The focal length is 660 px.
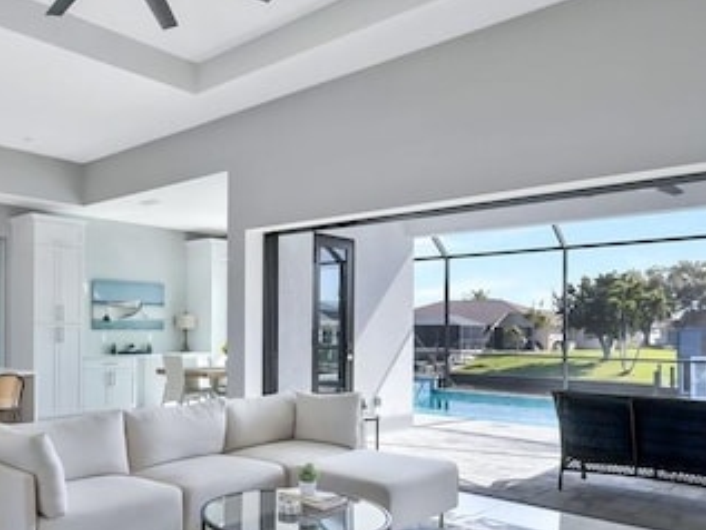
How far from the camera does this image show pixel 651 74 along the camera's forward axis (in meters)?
4.59

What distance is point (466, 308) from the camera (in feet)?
35.3

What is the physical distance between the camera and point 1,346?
8.30 metres

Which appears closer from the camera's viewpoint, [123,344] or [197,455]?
[197,455]

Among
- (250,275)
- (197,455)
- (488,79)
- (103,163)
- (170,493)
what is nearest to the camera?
(170,493)

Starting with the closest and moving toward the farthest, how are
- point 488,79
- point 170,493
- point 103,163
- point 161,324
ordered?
point 170,493, point 488,79, point 103,163, point 161,324

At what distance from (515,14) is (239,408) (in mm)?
3350

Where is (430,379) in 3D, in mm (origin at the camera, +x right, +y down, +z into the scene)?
(1211, 1905, 11023)

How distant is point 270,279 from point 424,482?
3106 mm

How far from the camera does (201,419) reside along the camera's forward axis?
440cm

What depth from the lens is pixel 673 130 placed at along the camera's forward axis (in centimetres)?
449

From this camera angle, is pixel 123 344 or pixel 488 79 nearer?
pixel 488 79

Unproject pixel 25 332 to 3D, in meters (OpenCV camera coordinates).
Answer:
(-4.25, 0.86, 7.87)

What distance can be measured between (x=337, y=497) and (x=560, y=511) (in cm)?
233

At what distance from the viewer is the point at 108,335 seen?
8.93 m

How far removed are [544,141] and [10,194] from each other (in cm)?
588

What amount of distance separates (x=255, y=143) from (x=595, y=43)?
9.85 ft

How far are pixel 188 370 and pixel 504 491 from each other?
4563 mm

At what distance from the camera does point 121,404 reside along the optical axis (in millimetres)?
8973

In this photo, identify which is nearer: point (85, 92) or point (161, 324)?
point (85, 92)

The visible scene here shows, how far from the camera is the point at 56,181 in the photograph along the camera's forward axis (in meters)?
7.89

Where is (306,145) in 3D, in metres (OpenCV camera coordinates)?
(-0.46, -1.06, 6.11)

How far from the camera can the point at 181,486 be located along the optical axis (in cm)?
360
